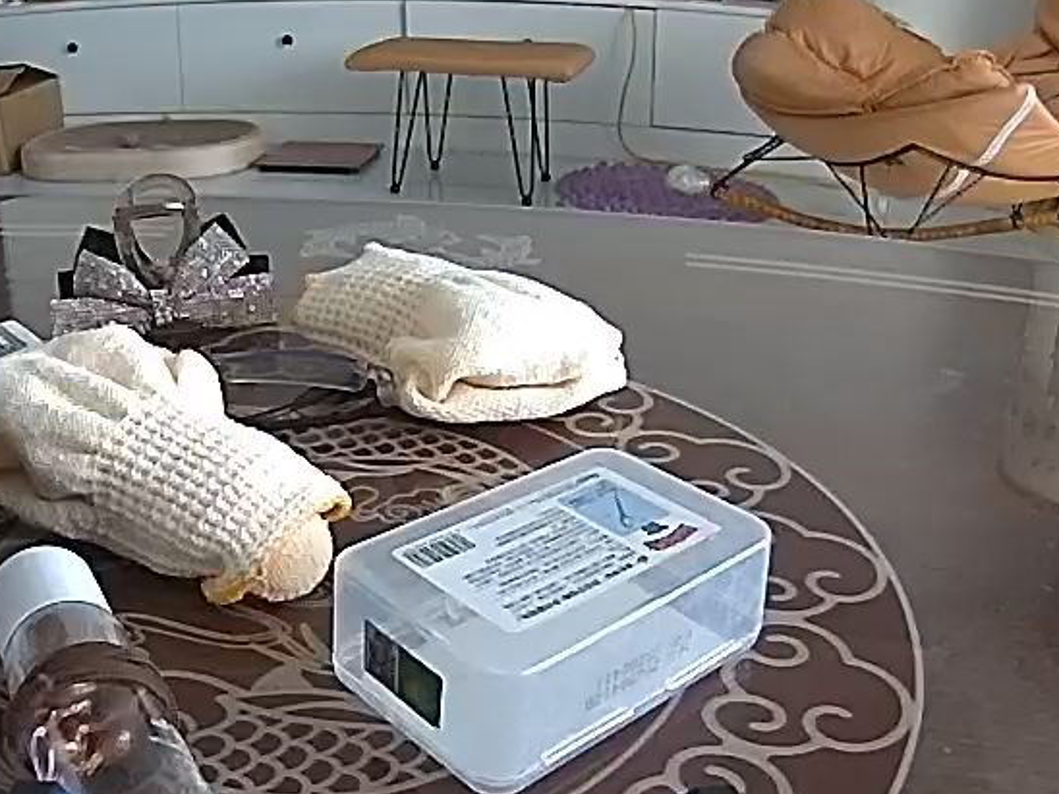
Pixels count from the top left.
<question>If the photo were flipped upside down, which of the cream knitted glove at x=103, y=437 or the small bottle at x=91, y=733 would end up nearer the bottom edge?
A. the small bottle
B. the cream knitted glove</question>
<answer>B. the cream knitted glove</answer>
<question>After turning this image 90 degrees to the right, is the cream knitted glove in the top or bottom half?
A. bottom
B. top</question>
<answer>B. top</answer>
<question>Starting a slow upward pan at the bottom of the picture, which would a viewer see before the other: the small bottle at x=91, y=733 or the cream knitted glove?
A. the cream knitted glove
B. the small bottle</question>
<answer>B. the small bottle</answer>
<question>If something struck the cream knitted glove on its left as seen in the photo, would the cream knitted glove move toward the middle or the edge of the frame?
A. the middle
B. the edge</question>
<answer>A. the middle</answer>
